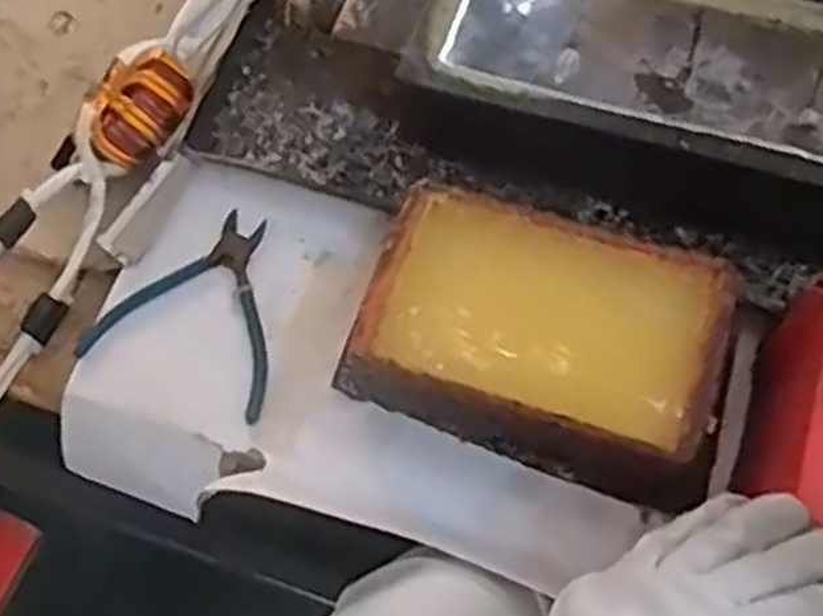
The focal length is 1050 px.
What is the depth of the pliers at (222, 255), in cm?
68.6
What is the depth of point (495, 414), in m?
0.594
